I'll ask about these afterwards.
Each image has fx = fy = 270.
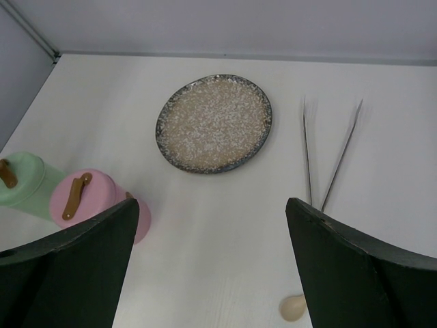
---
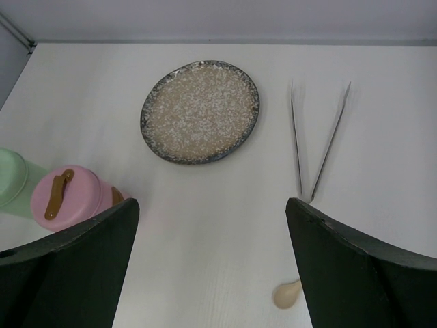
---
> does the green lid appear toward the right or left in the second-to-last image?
left
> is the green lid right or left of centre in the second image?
left
